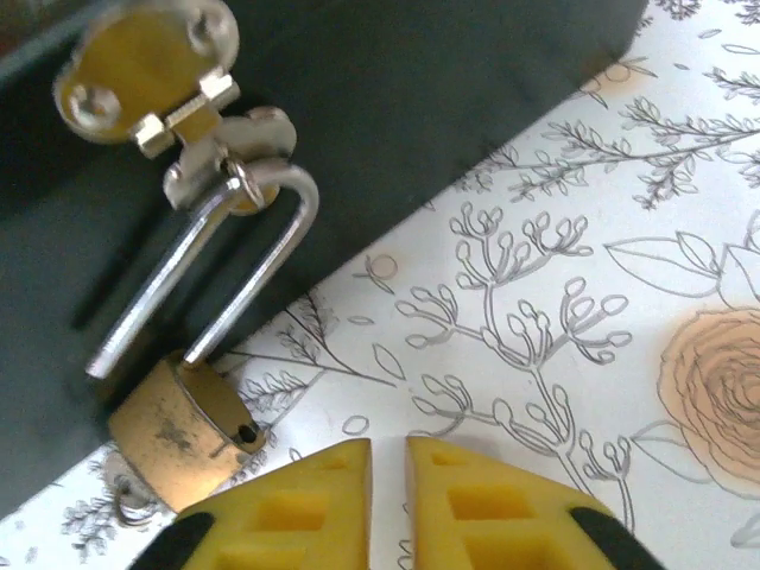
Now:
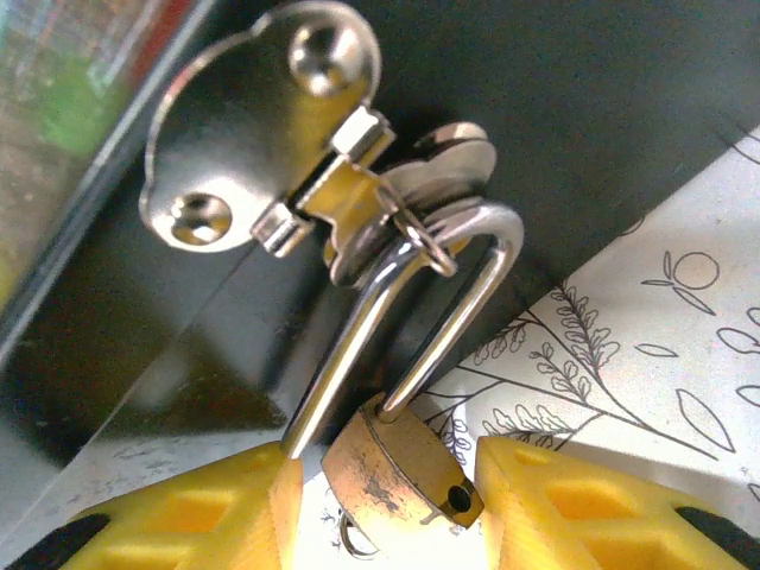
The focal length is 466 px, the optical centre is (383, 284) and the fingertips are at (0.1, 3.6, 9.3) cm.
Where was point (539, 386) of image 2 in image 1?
[282, 356]
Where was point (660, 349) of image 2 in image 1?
[363, 319]
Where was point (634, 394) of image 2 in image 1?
[347, 352]
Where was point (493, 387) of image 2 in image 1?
[248, 363]
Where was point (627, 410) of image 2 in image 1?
[343, 363]
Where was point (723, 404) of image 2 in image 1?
[399, 349]
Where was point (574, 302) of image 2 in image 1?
[310, 294]
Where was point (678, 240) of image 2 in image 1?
[374, 249]
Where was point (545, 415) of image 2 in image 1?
[286, 377]
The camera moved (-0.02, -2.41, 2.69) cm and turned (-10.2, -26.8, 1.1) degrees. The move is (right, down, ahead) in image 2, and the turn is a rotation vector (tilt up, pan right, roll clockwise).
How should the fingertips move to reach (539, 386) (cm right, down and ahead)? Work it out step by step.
In image 1: (282, 356)
Lens distortion: small
Without the rotation = (282, 356) rotated by (10.2, 26.8, -1.1) degrees = (505, 271)
Shift in y = 271 - 386 = -115 px
Pixels from centre = 271 - 284 = -13 px
Depth = (focal length * move down - pixels from centre * move ahead) / shift = (466 * (-2.41) - (-13) * 2.69) / (-115) = (-1123.06 - (-34.97)) / (-115) = -1088.09 / (-115) = 9.5 cm
Right of the camera = (x - centre x) * depth / focal length = (539 - 383) * 9.5 / 466 = 3.2 cm
Down from the camera = (y - centre y) * depth / focal length = (386 - 284) * 9.5 / 466 = 2.1 cm
From the fingertips = (right, down, depth) - fingertips = (3.2, 2.1, 9.5) - (0.1, 3.6, 9.3) = (3.1, -1.5, 0.2) cm
Would the fingertips close on that exact spot? maybe
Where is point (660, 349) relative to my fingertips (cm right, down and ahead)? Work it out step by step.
In image 1: (363, 319)
Lens distortion: small
Without the rotation = (363, 319) rotated by (10.2, 26.8, -1.1) degrees = (595, 232)
Shift in y = 232 - 349 = -117 px
Pixels from centre = 232 - 284 = -52 px
Depth = (focal length * move down - pixels from centre * move ahead) / shift = (466 * (-2.41) - (-52) * 2.69) / (-117) = (-1123.06 - (-139.88)) / (-117) = -983.18 / (-117) = 8.4 cm
Right of the camera = (x - centre x) * depth / focal length = (660 - 383) * 8.4 / 466 = 5.0 cm
Down from the camera = (y - centre y) * depth / focal length = (349 - 284) * 8.4 / 466 = 1.2 cm
From the fingertips = (right, down, depth) - fingertips = (5.0, 1.2, 8.4) - (0.1, 3.6, 9.3) = (4.9, -2.4, -0.9) cm
Would the fingertips close on that exact spot? no
